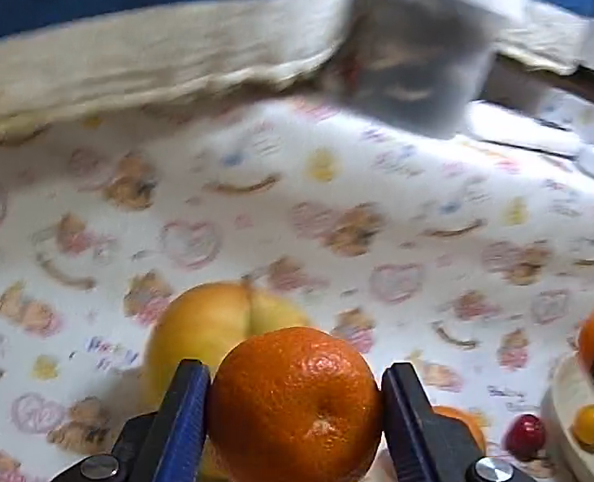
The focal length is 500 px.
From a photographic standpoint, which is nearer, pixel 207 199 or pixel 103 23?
pixel 103 23

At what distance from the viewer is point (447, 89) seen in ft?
0.913

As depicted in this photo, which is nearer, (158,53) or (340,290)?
(158,53)

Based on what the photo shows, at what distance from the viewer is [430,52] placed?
0.265 meters

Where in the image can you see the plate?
(570, 434)

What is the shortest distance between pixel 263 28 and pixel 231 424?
0.183m

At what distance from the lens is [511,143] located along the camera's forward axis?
0.334 metres

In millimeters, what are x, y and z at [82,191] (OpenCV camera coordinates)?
(-123, -28, 267)

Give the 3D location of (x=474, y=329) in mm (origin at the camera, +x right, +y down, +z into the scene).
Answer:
(128, 63, 341)

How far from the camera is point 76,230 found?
27.4 cm

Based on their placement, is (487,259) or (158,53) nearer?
(158,53)

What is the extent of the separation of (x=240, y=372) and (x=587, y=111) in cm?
43.9

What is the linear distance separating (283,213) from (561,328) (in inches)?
9.63

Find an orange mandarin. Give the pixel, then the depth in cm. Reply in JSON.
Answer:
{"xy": [295, 418], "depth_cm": 9.9}

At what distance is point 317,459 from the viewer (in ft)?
0.320

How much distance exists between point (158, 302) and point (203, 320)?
0.103m

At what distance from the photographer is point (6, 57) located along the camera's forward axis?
0.186 metres

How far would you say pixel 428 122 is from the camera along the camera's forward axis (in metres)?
0.288

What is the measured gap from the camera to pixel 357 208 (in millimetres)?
288
